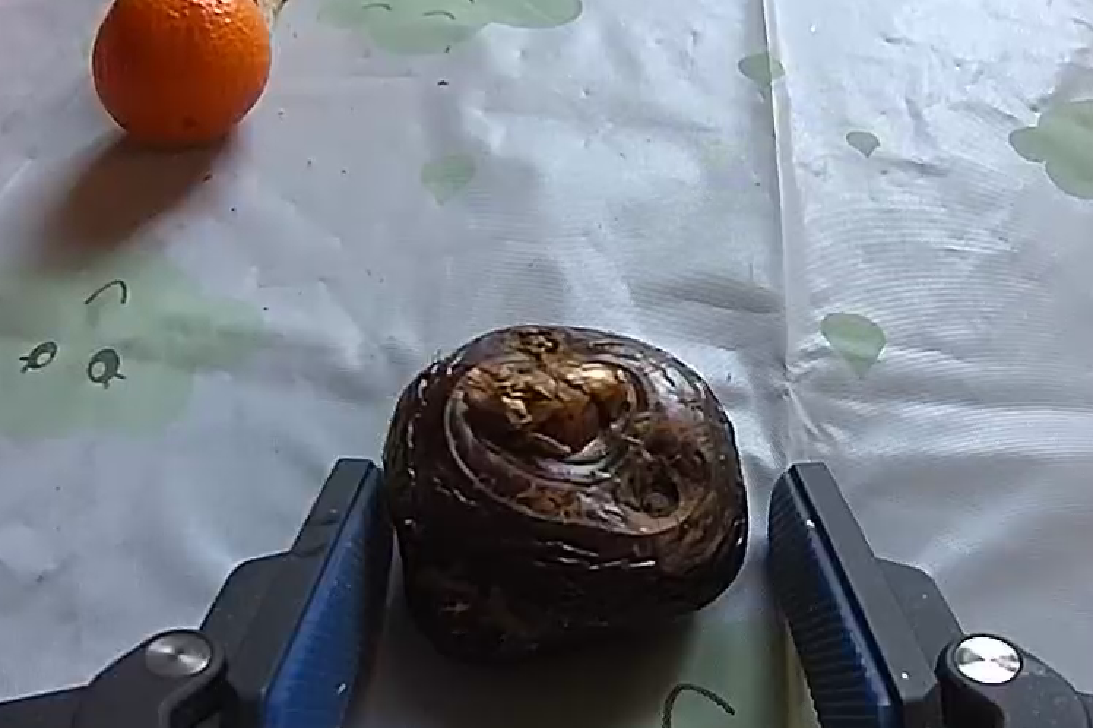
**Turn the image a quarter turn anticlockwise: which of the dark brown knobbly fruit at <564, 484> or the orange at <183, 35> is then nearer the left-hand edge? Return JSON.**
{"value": "the orange"}

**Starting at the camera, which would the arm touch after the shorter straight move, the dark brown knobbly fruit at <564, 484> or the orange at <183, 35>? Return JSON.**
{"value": "the dark brown knobbly fruit"}

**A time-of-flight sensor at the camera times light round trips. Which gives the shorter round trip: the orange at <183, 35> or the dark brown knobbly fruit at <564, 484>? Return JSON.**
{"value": "the dark brown knobbly fruit"}

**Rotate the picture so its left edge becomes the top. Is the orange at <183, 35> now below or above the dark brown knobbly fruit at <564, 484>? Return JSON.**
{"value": "above"}

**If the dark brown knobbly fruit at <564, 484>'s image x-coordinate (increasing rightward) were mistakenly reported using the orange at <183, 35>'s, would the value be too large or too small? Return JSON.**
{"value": "too small"}

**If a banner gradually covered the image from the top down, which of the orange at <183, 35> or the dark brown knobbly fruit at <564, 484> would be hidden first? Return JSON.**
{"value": "the orange"}

